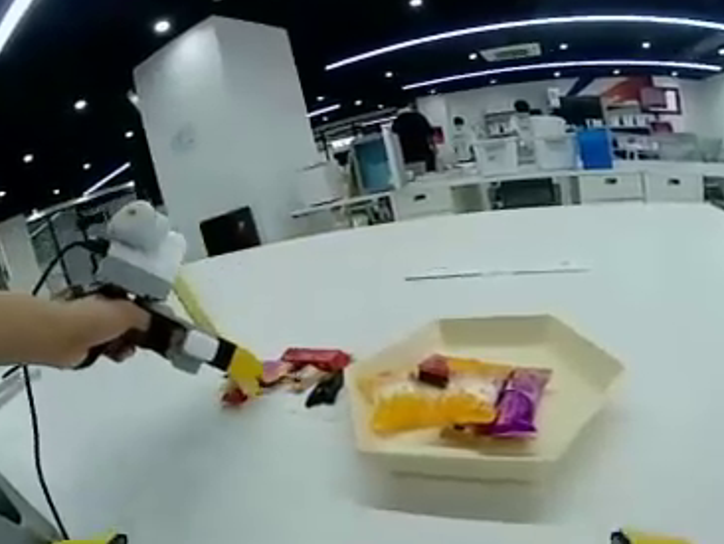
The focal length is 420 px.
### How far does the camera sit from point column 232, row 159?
about 2.95 metres

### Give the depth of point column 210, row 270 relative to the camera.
about 1.32 metres

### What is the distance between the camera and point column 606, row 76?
about 5.35 metres

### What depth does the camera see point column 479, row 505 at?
about 0.20 metres

